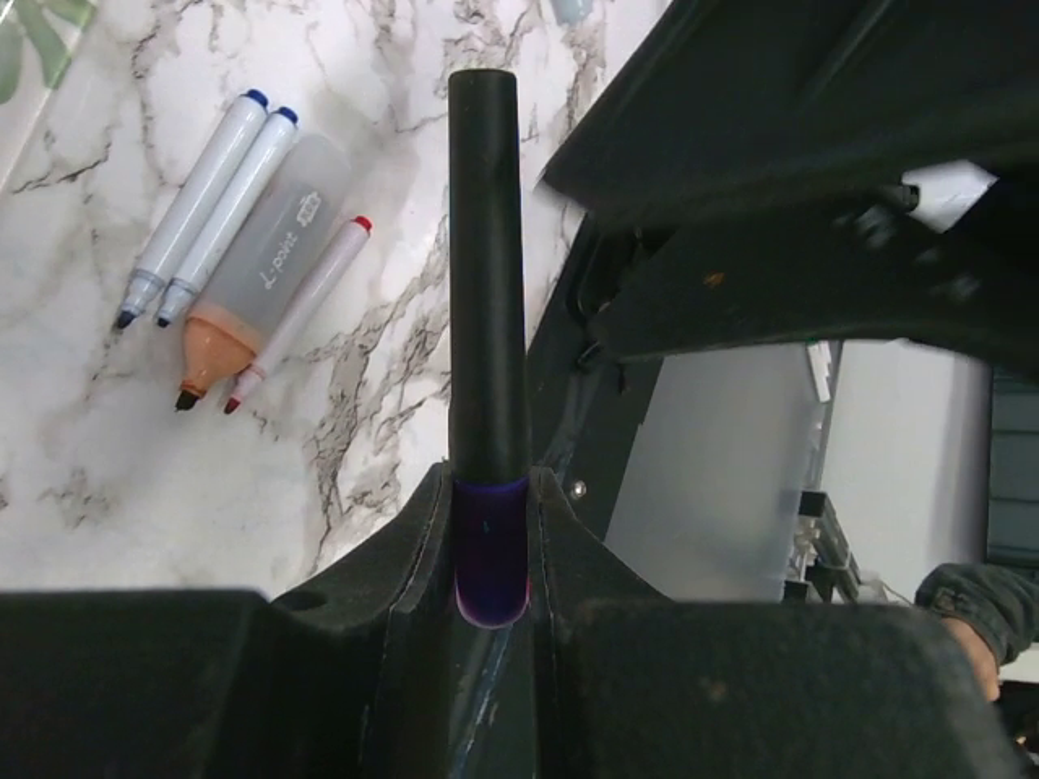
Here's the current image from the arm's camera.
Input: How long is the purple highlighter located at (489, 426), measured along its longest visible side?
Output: About 10.1 cm, I think.
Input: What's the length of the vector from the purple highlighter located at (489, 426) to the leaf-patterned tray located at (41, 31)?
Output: My estimate is 14.8 cm.
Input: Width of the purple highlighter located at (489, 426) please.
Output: Approximately 1.3 cm.
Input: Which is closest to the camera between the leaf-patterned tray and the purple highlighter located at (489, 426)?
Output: The purple highlighter.
